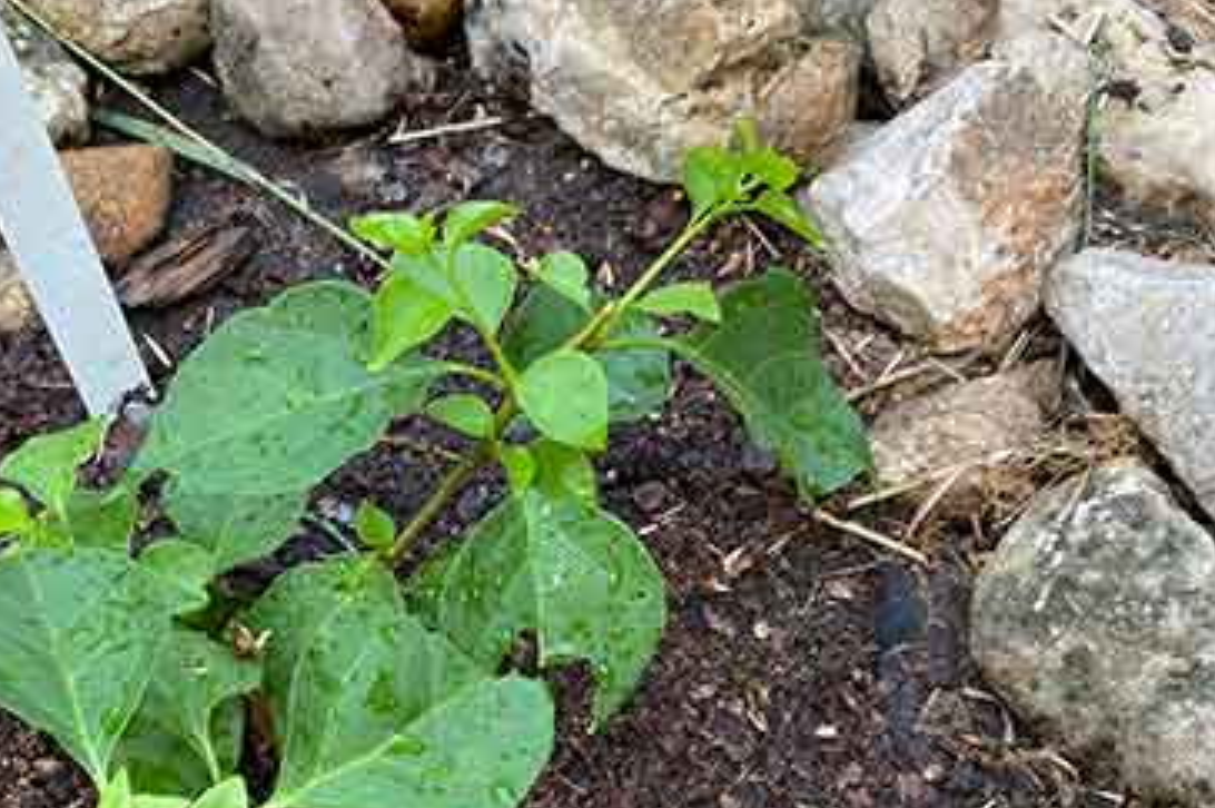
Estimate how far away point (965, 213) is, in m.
0.766
